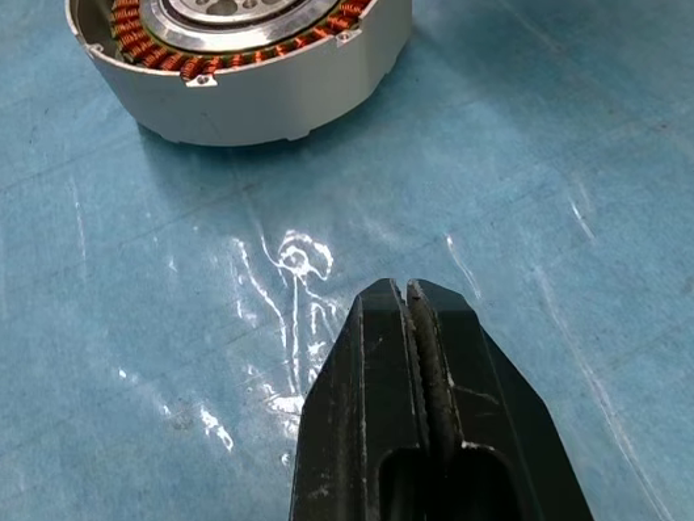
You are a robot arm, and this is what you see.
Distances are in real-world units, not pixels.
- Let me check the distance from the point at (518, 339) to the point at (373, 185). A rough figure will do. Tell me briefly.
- Roughly 0.05 m in a straight line.
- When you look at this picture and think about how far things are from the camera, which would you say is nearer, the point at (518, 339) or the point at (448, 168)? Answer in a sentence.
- The point at (518, 339) is the nearer one.
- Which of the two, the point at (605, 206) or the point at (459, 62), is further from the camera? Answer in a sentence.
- I'd go with the point at (459, 62).
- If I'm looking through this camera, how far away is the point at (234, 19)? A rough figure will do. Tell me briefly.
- 0.13 m.
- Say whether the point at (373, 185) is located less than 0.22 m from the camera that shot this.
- yep
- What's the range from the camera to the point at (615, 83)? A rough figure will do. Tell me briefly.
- 0.15 m or so.
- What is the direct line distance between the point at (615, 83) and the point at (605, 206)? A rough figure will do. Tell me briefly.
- About 0.04 m, straight-line.
